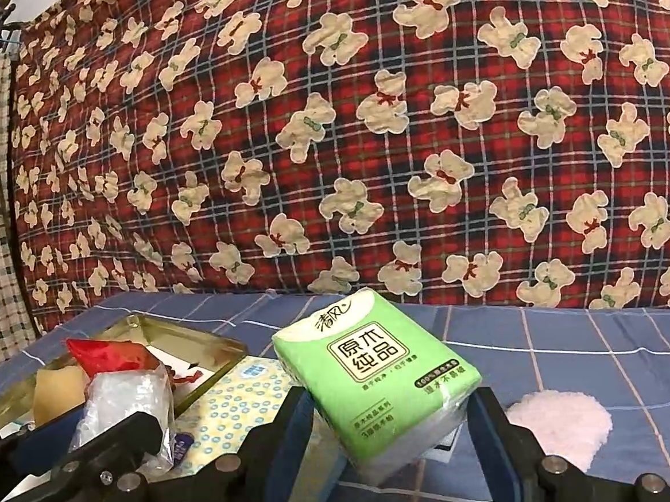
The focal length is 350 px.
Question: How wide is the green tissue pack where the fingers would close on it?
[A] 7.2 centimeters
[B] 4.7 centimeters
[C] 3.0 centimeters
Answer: [B]

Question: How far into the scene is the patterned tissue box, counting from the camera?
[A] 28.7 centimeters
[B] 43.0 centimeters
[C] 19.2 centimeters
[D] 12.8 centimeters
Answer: [C]

